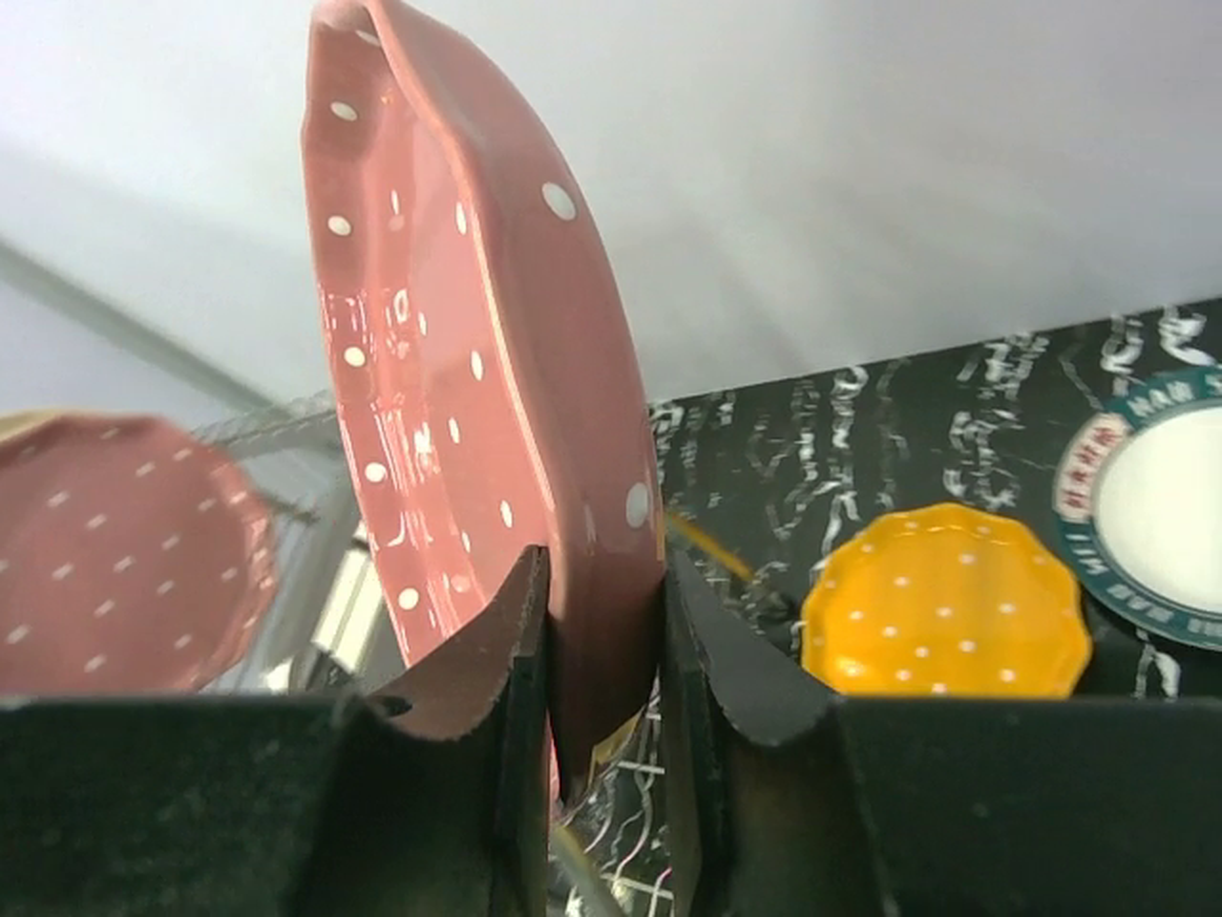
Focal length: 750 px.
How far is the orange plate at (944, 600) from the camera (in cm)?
52.3
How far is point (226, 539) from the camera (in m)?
0.520
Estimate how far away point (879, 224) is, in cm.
56.2
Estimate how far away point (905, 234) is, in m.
0.565
